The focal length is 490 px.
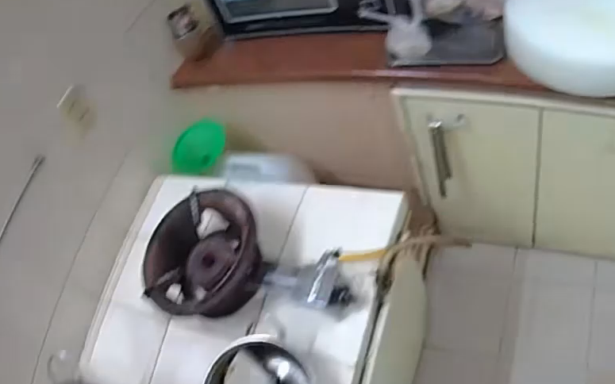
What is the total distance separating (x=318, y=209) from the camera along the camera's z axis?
1128mm

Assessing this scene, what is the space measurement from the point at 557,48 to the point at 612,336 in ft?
3.21

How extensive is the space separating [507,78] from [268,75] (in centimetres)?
68.2

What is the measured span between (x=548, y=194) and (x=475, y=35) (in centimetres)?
52.9

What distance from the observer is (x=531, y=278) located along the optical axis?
59.77 inches

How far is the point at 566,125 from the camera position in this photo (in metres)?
1.05

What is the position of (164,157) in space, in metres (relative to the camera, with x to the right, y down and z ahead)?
(-0.463, -0.118, 1.503)

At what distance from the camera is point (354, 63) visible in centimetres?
134.7

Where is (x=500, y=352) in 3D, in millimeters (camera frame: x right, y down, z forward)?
(615, 526, 1440)

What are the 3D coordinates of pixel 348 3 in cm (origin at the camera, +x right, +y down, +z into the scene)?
(7.5, -48.5, 120.8)

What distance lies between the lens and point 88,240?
47.22 inches

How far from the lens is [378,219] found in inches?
41.67

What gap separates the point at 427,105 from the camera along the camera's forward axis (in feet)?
3.92

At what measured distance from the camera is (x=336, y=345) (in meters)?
0.93

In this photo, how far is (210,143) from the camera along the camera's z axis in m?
1.55
